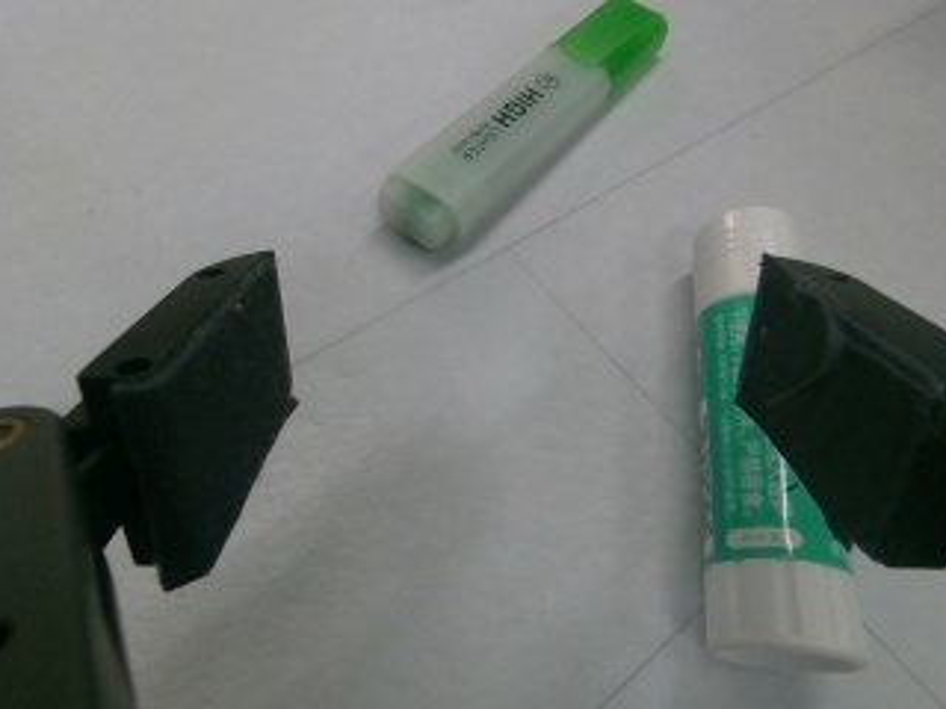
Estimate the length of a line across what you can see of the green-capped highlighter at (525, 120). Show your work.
Actual size ~ 2.4 cm
Edges: (498, 88), (554, 153)
Apparent size = sqrt((554 - 498)**2 + (153 - 88)**2) = 86 px
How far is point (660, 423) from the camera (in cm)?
14.7
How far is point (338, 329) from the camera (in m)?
0.152
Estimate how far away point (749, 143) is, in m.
0.198
